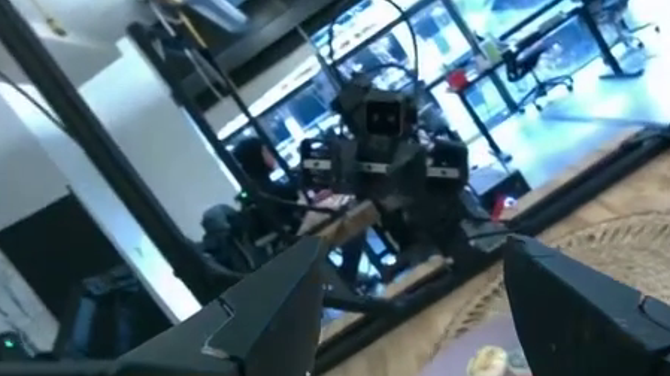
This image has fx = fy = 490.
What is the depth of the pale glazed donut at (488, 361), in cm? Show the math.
Actual size ≈ 4.1 cm
Opposite edges: (467, 367), (505, 367)
Size in the image = 505 − 467 = 38 px
Depth = focal length × actual size ÷ size in the image = 490 × 4.1 ÷ 38 = 52.9 cm
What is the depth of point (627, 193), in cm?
69.9
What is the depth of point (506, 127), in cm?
438.2
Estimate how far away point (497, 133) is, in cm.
436.1
